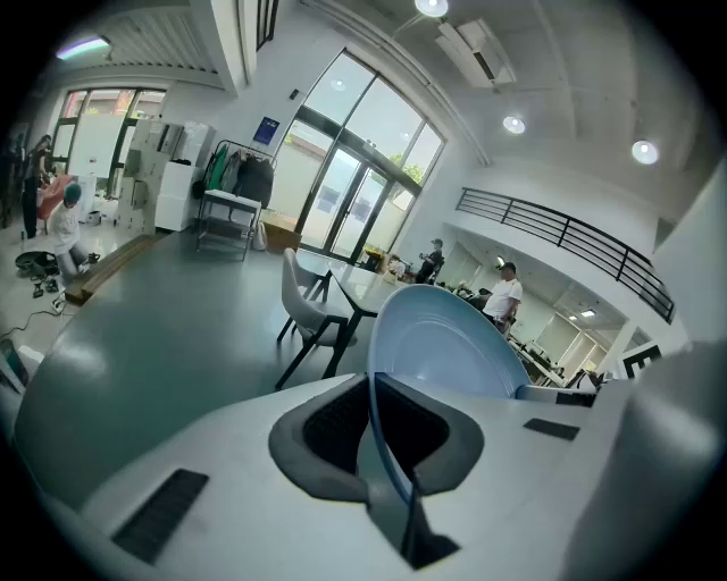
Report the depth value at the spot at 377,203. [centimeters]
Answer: 393 cm
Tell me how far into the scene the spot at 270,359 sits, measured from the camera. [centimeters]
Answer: 106 cm
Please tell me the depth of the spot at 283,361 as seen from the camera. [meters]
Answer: 1.09 m
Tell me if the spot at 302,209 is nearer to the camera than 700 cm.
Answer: yes
